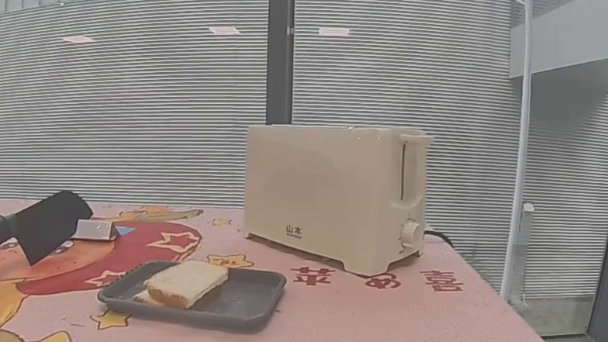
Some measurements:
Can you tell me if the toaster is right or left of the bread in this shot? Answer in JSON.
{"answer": "right"}
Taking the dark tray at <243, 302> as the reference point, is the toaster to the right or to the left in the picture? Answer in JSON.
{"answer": "right"}
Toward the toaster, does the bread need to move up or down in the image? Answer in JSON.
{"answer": "up"}
